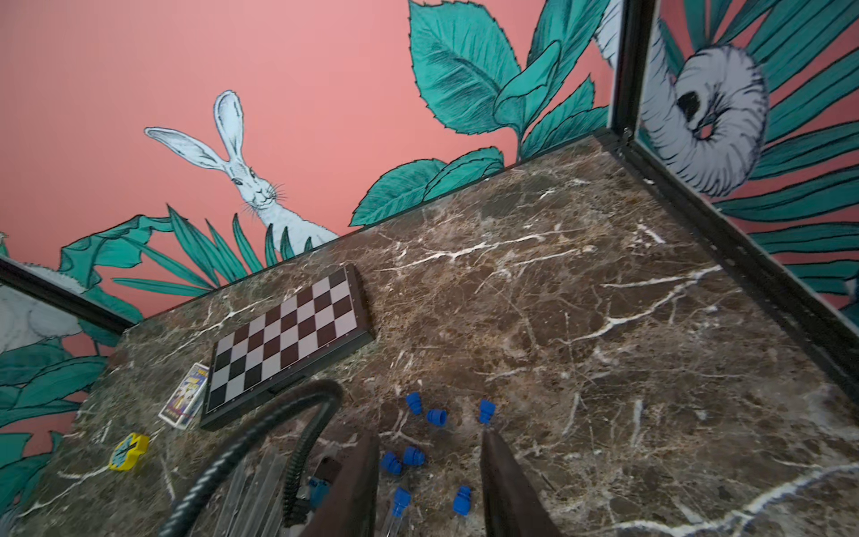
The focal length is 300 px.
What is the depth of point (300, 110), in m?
0.491
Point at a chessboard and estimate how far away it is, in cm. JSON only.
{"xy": [314, 329], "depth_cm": 46.2}
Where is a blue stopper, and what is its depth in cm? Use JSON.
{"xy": [436, 416], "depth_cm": 33.6}
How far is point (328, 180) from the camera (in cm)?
57.8
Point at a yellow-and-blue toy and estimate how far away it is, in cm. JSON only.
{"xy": [132, 446], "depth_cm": 48.0}
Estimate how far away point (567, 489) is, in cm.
27.4
